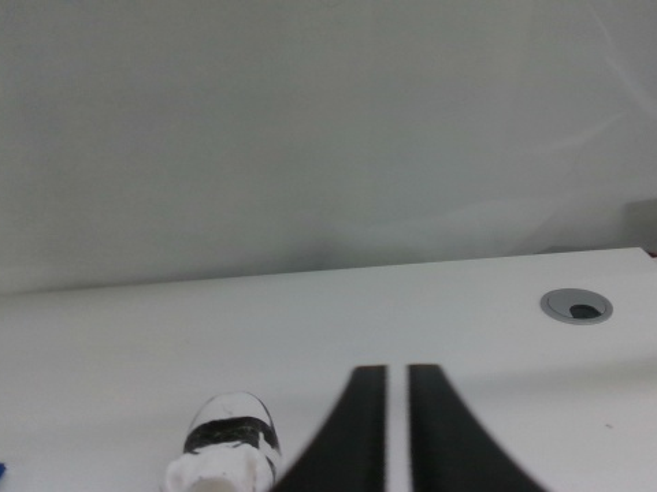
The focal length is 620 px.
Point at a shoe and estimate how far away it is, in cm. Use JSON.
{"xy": [230, 448], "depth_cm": 27.7}
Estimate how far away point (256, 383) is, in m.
0.44
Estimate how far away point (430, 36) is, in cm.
53.8
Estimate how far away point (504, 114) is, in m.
0.58
